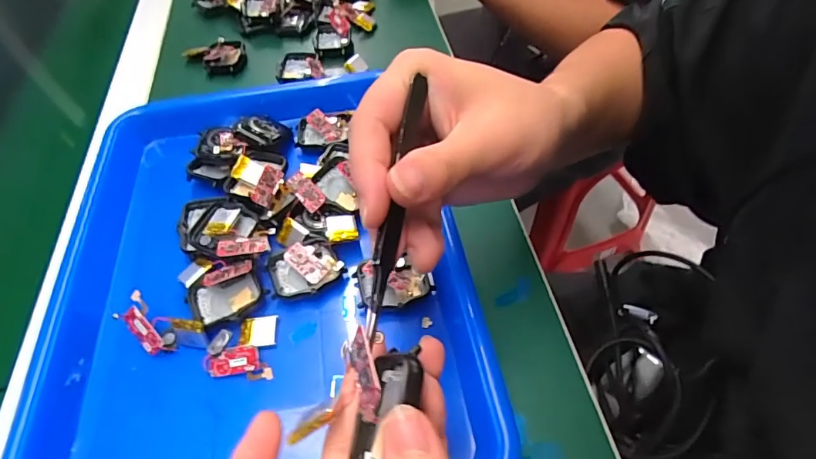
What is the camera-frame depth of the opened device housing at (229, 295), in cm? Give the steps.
Opposite edges: (189, 307), (261, 286)
True size across the view ≈ 4.7 cm
Size in the image = sqrt((261 - 189)^2 + (307 - 286)^2) = 75 px
Focal length ≈ 460 px
Distance from the camera = focal length * true size / size in the image = 460 * 4.7 / 75 = 28.8 cm
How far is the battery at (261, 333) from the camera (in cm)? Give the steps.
Opposite edges: (240, 331), (276, 331)
True size across the view ≈ 2.2 cm
Size in the image = 276 - 240 = 36 px
Distance from the camera = focal length * true size / size in the image = 460 * 2.2 / 36 = 28.1 cm
